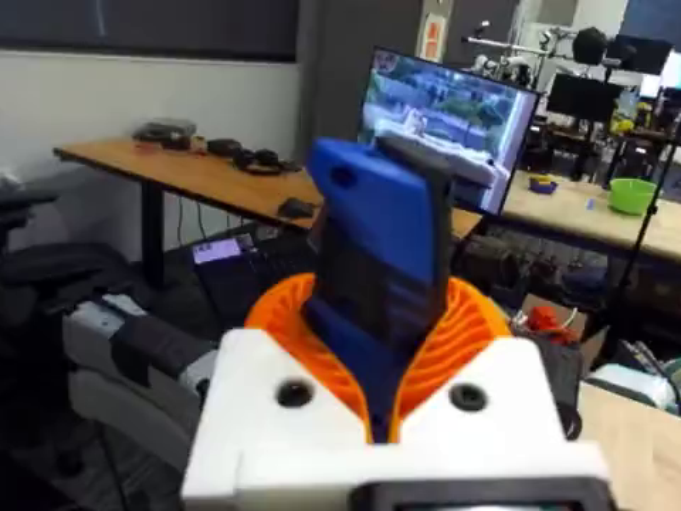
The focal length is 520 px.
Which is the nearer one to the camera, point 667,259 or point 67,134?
point 667,259

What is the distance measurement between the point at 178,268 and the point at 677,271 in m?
2.46

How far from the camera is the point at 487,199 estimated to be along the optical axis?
5.012ft

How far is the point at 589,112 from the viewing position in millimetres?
4665

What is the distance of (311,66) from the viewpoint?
11.149 ft

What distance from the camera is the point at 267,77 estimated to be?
3.17 metres

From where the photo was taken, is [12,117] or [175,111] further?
[175,111]

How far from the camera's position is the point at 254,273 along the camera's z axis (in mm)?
1097

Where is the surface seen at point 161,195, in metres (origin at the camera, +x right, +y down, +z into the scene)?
(-0.910, -0.308, 2.678)

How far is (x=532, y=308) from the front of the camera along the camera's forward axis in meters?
1.22

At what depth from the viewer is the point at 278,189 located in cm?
194.5

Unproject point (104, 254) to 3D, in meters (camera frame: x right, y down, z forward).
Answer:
(-0.766, -0.003, 1.722)

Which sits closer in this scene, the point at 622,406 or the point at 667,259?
the point at 622,406

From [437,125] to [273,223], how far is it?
0.60 metres

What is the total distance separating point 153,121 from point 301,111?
120.2 centimetres

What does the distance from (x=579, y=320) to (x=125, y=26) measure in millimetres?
2203

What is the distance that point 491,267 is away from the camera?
2.49 m

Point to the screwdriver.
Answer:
(379, 277)
